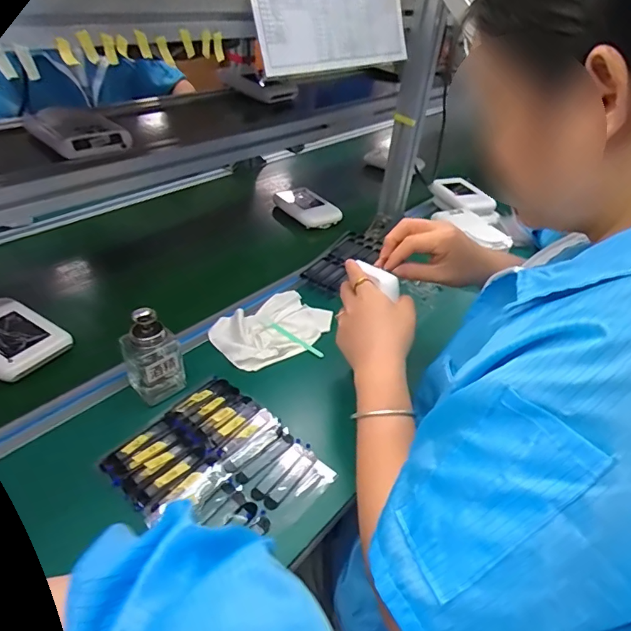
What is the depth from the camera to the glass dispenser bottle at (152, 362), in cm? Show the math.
Edge pixels: (139, 308), (162, 401)
True span parallel to the image plane ≈ 11.3 cm
Span in the image = sqrt((162 - 139)^2 + (401 - 308)^2) = 96 px
Focal length ≈ 450 px
Distance = focal length * true span / span in the image = 450 * 11.3 / 96 = 53.0 cm
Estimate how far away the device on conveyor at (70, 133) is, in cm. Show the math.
Edge pixels: (22, 119), (132, 144)
True span parallel to the image plane ≈ 15.0 cm
Span in the image = sqrt((132 - 22)^2 + (144 - 119)^2) = 113 px
Distance = focal length * true span / span in the image = 450 * 15.0 / 113 = 59.7 cm
